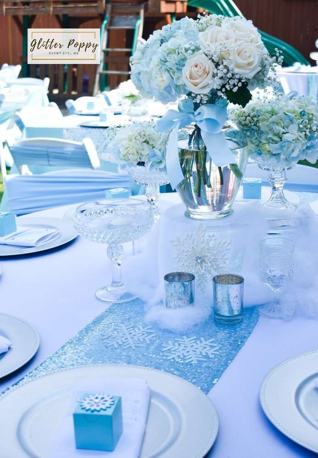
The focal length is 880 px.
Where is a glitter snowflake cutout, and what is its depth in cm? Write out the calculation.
Position in the image: (201, 254)
Endpoints: (171, 242), (227, 261)
Apparent span = √((227 − 171)² + (261 − 242)²) = 59 px
Physical span ≈ 11.2 cm
Distance from the camera = focal length × physical span / apparent span = 880 × 11.2 / 59 = 167.1 cm
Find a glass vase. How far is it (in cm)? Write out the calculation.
Position in the image: (208, 177)
Endpoints: (205, 219), (227, 121)
Apparent span = √((227 − 205)² + (219 − 121)²) = 100 px
Physical span ≈ 19.8 cm
Distance from the camera = focal length × physical span / apparent span = 880 × 19.8 / 100 = 174.2 cm
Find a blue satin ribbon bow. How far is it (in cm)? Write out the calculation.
Position in the image: (208, 132)
Endpoints: (166, 162), (226, 107)
Apparent span = √((226 − 166)² + (162 − 107)²) = 81 px
Physical span ≈ 15.4 cm
Distance from the camera = focal length × physical span / apparent span = 880 × 15.4 / 81 = 167.3 cm
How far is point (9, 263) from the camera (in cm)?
189.3
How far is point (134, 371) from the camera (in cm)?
139.6
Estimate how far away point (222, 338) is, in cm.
153.7
